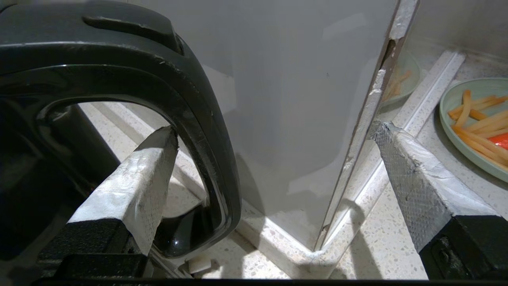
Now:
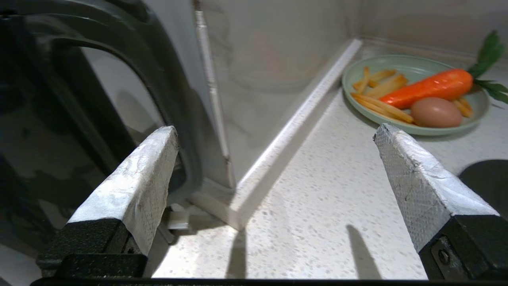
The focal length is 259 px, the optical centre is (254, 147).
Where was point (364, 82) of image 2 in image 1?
[465, 111]
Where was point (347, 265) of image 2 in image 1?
out of view
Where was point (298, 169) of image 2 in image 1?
[383, 220]
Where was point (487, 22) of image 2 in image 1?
out of view
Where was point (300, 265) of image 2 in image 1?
out of view
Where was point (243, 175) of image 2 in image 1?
[329, 235]
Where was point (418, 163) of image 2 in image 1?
on the gripper
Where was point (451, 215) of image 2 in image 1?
on the gripper
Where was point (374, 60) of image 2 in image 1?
[478, 83]
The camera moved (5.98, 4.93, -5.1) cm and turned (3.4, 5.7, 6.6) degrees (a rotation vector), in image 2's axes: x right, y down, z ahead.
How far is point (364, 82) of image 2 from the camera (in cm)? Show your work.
Match in image 1: (465, 111)
Lens distortion: small
Corrected for the turn = (465, 111) rotated by (-3.4, -5.7, -6.6) degrees = (420, 108)
Disparity in x = 420 − 364 = 56 px
Pixels from centre = 420 − 254 = 166 px
Depth = (focal length × move right − pixels from centre × move ahead) / disparity = (259 × 5.98 − 166 × (-5.1)) / 56 = (1548.82 − (-846.6)) / 56 = 2395.42 / 56 = 42.8 cm
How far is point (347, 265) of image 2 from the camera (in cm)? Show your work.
Match in image 1: out of view, so can't triangulate
Depth by eye ≈ 24.0 cm
